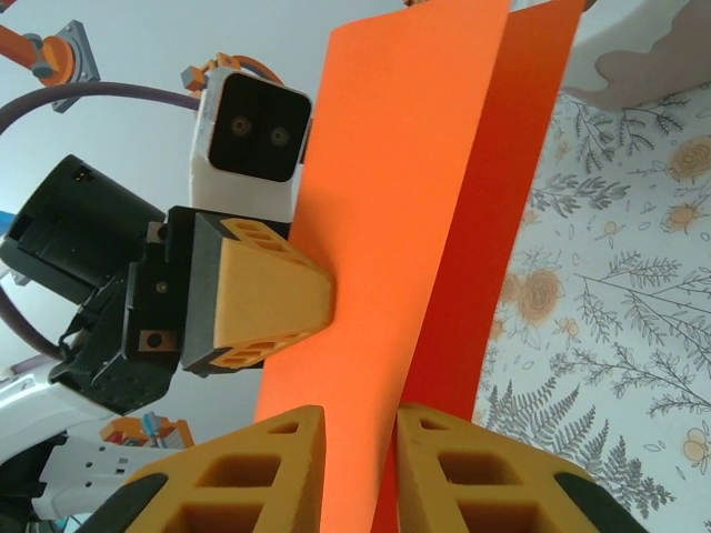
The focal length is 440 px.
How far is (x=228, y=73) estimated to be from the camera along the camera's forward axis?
0.582 ft

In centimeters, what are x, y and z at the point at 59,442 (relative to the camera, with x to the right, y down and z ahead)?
(-28.2, 16.8, 41.1)

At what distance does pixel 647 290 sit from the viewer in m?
0.273

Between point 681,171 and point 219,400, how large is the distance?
71.8 cm

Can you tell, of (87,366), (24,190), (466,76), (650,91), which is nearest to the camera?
(466,76)

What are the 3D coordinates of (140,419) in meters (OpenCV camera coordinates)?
(-0.345, 0.245, 0.694)

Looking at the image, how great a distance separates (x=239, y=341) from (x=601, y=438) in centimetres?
25.6

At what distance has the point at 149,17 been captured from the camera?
59.4 cm

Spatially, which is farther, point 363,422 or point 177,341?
point 177,341

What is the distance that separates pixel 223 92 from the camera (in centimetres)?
17.9

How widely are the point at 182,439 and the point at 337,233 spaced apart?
2.405 feet

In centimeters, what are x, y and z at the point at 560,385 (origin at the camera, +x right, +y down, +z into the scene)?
(14.8, 8.7, 31.5)

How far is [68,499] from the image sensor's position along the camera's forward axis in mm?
389

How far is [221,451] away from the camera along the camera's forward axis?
0.234ft

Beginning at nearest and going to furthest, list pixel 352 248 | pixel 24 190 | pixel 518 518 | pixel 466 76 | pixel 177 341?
pixel 518 518
pixel 466 76
pixel 352 248
pixel 177 341
pixel 24 190

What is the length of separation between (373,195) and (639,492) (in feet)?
0.818

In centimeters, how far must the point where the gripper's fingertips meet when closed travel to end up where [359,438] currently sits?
1.6

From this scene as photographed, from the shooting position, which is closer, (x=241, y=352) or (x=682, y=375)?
(x=241, y=352)

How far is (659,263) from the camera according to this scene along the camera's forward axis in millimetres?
271

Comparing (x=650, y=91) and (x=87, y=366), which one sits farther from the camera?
(x=650, y=91)

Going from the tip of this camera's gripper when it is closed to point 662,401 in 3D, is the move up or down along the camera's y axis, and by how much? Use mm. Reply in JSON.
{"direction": "down", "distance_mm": 43}

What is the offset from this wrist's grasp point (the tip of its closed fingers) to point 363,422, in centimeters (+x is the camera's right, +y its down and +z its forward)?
(0.1, 0.4, 1.4)

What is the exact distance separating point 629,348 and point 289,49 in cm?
60.5

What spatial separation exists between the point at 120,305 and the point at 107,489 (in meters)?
0.250

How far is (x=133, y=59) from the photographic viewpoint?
0.600m

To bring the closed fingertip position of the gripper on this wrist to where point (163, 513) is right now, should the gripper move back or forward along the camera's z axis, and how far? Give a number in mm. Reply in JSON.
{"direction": "back", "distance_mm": 38}

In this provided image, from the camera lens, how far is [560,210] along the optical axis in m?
0.362
